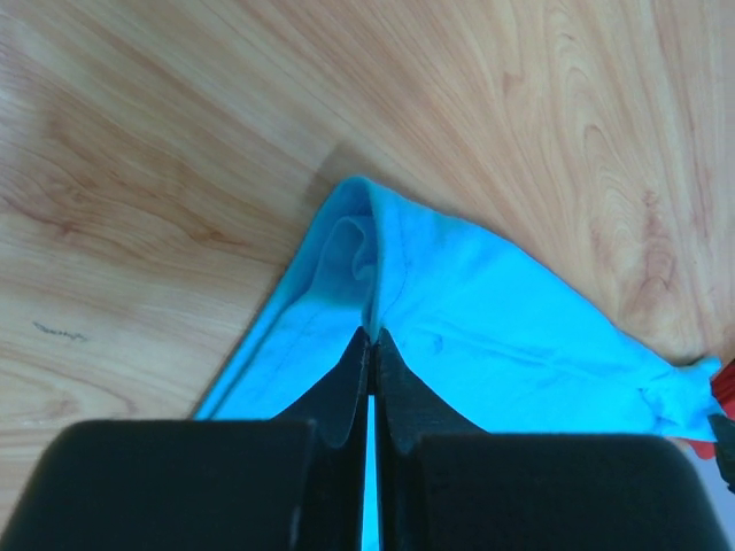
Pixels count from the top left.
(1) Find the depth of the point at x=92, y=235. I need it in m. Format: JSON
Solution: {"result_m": 0.111}
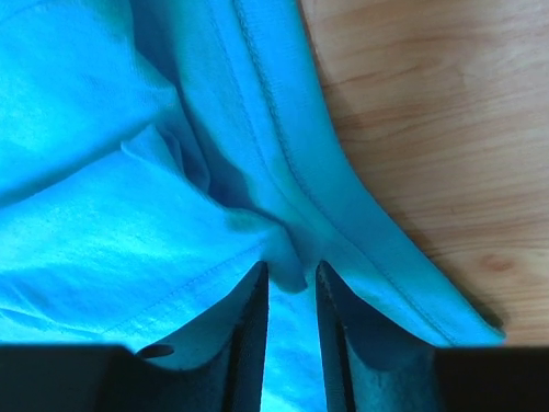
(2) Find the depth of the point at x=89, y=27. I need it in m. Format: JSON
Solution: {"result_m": 0.099}
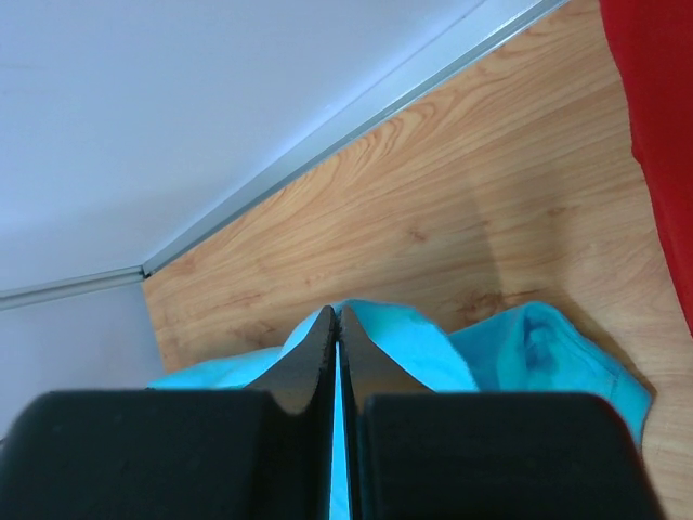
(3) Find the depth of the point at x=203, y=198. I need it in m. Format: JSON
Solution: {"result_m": 0.483}
